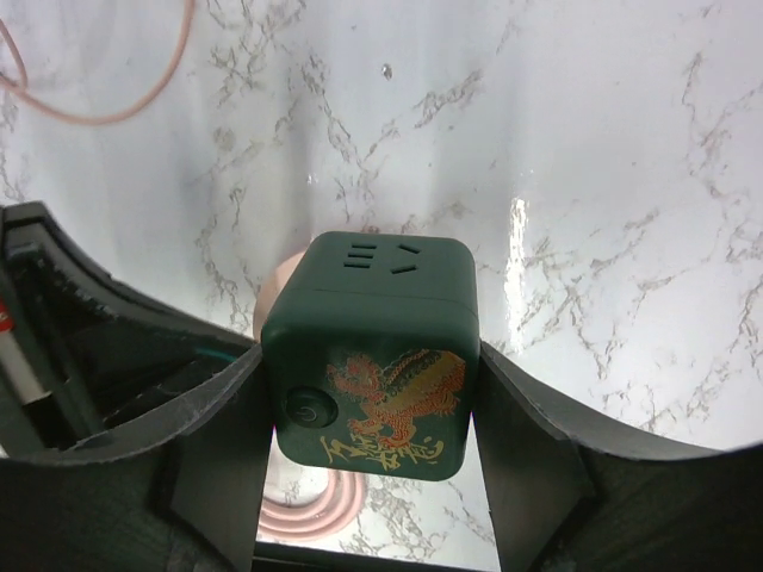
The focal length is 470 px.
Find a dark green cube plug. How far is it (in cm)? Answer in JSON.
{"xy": [372, 327], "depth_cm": 11.4}
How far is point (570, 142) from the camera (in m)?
0.23
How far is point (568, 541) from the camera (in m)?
0.07
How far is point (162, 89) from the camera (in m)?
0.26
